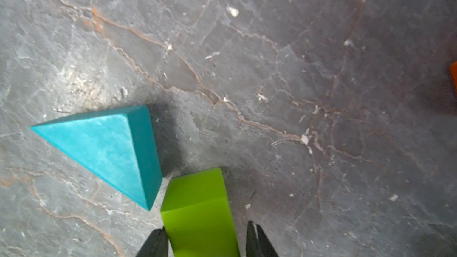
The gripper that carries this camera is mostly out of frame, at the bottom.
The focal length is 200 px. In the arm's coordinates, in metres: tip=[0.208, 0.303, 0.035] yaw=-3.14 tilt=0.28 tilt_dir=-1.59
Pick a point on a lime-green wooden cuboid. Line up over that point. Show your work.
Lime-green wooden cuboid: at (198, 200)
Spot straight below the gripper: (211, 248)
Offset right in the image ≈ -0.006 m
Offset up in the image ≈ 0.024 m
Image right, in the arm's axes = (cos(yaw), sin(yaw)) = (cos(-3.14), sin(-3.14)) = (-1.000, -0.002)
Image up, in the arm's axes = (-sin(yaw), cos(yaw)) = (0.002, -1.000)
Move = offset right × image right + offset up × image up = -0.006 × (-1.000, -0.002) + 0.024 × (0.002, -1.000) = (0.006, -0.024) m
New position = tip + move = (0.208, 0.303) + (0.006, -0.024) = (0.214, 0.279) m
Distance to move = √(0.006² + (-0.024)²) = 0.025 m
Lined up before the move (within 0.02 m)? 0.025 ≥ 0.02, so no
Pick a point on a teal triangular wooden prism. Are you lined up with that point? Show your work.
Teal triangular wooden prism: at (110, 150)
Spot straight below the gripper: (211, 248)
Offset right in the image ≈ -0.041 m
Offset up in the image ≈ 0.046 m
Image right, in the arm's axes = (cos(yaw), sin(yaw)) = (cos(-3.14), sin(-3.14)) = (-1.000, -0.002)
Image up, in the arm's axes = (-sin(yaw), cos(yaw)) = (0.002, -1.000)
Move = offset right × image right + offset up × image up = -0.041 × (-1.000, -0.002) + 0.046 × (0.002, -1.000) = (0.041, -0.046) m
New position = tip + move = (0.208, 0.303) + (0.041, -0.046) = (0.249, 0.257) m
Distance to move = √(0.041² + (-0.046)²) = 0.062 m
Lined up (within 0.02 m)? 0.062 ≥ 0.02, so no
